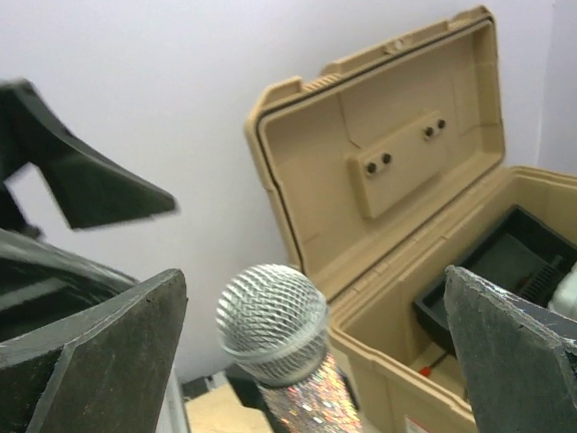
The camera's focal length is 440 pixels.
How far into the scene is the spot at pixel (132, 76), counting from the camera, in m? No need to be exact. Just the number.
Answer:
0.51
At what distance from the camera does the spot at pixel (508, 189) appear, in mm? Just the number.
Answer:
659
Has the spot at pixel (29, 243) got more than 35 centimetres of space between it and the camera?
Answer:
no
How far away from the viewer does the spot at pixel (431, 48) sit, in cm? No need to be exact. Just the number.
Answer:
52
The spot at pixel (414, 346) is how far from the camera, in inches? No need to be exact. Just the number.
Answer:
23
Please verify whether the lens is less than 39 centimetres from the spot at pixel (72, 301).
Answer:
yes
